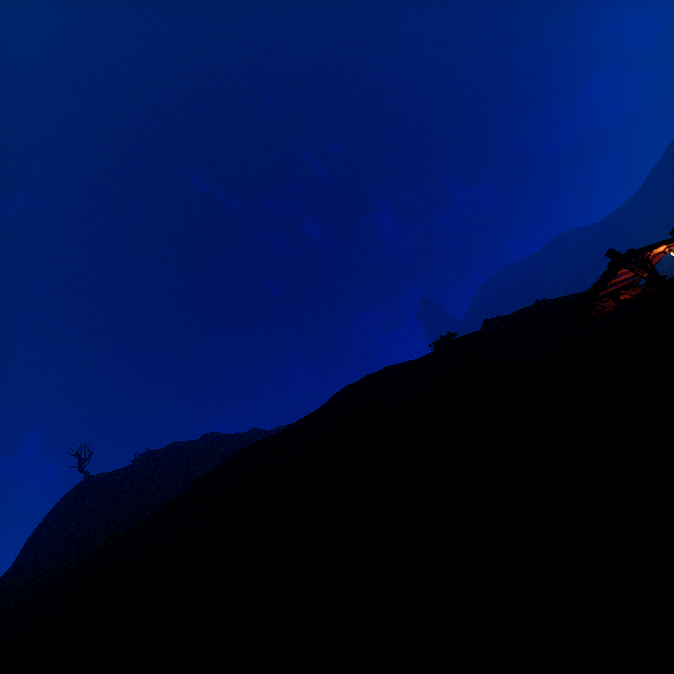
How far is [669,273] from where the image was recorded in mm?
50844

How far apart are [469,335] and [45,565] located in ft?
82.1

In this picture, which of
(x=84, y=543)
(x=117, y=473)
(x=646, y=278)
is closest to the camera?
(x=646, y=278)

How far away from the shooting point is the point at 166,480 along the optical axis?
90.6 ft

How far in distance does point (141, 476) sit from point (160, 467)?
61.0 inches

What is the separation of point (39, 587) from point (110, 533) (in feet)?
26.4

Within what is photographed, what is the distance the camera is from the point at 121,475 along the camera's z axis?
1145 inches

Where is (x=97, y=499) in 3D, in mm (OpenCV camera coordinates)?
(-18940, 12862, 26641)

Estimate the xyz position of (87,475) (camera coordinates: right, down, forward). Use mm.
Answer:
(-22553, 12540, 30516)

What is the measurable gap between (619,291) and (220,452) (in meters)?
31.6

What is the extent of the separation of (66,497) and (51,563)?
40.3ft

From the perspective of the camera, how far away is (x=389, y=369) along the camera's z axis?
14055 millimetres

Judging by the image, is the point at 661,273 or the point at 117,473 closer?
the point at 117,473

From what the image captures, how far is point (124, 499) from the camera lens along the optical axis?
83.7ft

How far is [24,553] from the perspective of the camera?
23359mm

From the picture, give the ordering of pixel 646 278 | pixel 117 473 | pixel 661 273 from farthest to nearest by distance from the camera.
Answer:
pixel 661 273
pixel 117 473
pixel 646 278

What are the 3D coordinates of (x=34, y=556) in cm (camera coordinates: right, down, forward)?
(-1981, 1436, 2205)

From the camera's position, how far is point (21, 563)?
21891 millimetres

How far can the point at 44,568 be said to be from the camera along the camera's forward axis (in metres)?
17.4

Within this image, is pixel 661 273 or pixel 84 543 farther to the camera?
pixel 661 273

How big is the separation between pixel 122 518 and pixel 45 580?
1042 cm

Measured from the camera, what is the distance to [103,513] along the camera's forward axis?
82.4 ft
